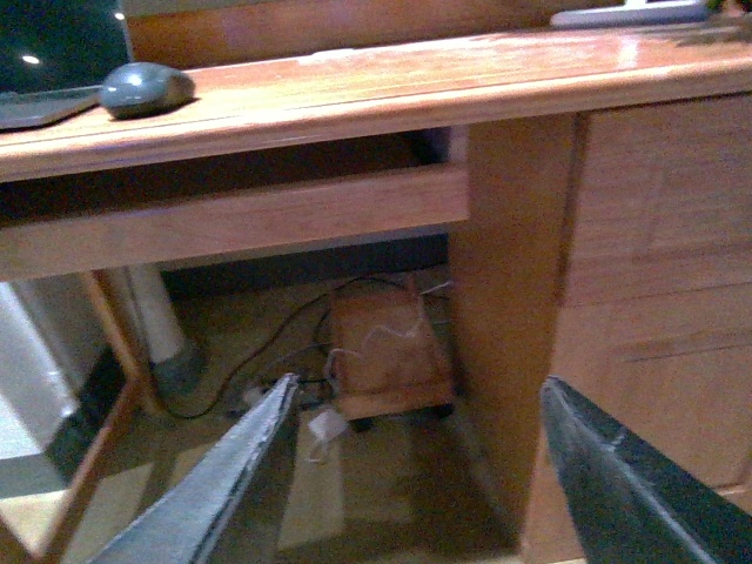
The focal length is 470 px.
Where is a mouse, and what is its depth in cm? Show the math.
Position in the image: (139, 88)
Edges: (100, 90), (194, 90)
Span in the image = 194 - 100 = 94 px
Physical span ~ 8.0 cm
Depth = focal length * physical span / span in the image = 470 * 8.0 / 94 = 40.0 cm
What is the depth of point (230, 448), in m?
0.076
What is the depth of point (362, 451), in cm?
98.1
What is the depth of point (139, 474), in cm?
101.7
